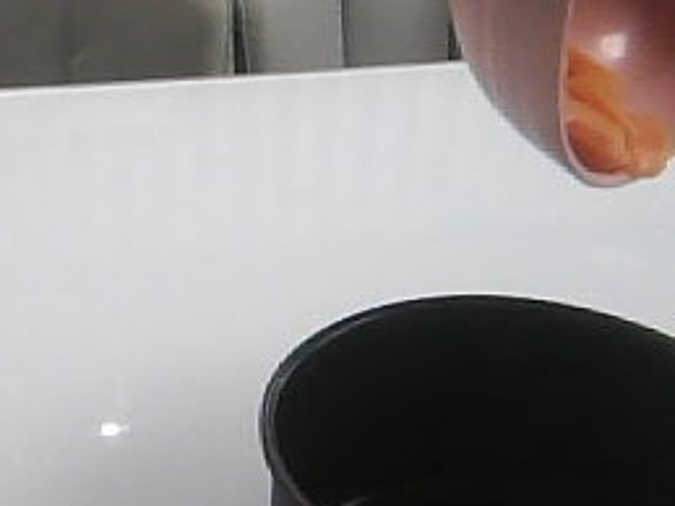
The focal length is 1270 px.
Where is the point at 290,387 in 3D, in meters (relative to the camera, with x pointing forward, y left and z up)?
(0.431, 0.016, -0.046)

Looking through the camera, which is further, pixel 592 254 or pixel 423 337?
pixel 592 254

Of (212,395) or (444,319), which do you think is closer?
(444,319)

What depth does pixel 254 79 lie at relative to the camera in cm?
93.1

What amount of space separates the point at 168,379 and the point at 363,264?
155 millimetres

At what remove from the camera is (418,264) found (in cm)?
69.8

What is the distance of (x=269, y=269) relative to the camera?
2.237ft

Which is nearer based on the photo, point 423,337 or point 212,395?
point 423,337

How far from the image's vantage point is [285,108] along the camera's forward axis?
34.85 inches

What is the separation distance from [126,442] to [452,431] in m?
0.140

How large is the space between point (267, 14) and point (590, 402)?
70.5cm

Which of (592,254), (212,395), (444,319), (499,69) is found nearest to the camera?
(499,69)

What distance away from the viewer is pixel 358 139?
2.776ft

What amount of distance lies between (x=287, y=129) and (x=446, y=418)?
0.392 m

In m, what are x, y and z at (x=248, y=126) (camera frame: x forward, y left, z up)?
(0.854, 0.059, 0.084)

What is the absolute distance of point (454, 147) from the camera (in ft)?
2.762

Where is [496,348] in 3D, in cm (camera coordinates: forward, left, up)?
(48.4, -5.9, -3.6)

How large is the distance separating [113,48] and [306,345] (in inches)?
28.63

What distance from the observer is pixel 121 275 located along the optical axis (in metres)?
0.666

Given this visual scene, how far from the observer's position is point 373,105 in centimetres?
89.9

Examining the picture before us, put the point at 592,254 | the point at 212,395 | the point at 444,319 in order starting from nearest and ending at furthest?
1. the point at 444,319
2. the point at 212,395
3. the point at 592,254

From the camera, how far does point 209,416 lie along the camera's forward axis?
55.6 centimetres

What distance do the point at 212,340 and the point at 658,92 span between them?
293 mm
